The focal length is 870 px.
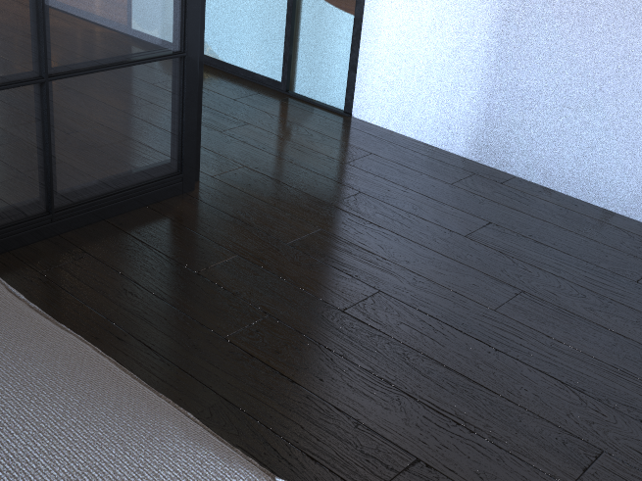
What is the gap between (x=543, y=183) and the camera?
2980mm

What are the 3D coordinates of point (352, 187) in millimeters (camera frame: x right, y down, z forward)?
(102, -172, 2819)

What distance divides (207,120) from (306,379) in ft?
5.33

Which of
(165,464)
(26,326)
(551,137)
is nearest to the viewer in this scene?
(165,464)

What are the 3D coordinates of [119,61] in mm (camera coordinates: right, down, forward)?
(-538, -478, 2300)

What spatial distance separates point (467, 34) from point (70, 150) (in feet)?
4.76

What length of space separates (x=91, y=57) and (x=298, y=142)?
3.44 feet

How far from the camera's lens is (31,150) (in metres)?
2.20

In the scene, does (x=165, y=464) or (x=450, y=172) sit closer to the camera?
(x=165, y=464)

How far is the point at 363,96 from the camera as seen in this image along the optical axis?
11.1 feet

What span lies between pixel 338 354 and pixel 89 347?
770 mm

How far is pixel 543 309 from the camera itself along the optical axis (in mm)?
2240

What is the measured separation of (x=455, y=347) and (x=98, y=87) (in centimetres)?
114

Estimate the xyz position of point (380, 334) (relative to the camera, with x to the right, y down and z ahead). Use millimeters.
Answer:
(141, 222, 2061)

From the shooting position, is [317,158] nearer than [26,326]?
No

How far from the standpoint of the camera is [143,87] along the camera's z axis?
240cm

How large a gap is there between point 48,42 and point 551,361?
1430 mm

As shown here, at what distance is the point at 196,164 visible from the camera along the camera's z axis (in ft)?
8.92

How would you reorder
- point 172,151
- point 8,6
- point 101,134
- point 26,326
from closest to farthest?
1. point 26,326
2. point 8,6
3. point 101,134
4. point 172,151

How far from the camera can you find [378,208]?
8.84 ft

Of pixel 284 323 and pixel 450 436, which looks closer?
pixel 450 436

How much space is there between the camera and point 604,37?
269 cm

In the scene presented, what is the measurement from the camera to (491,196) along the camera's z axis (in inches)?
113
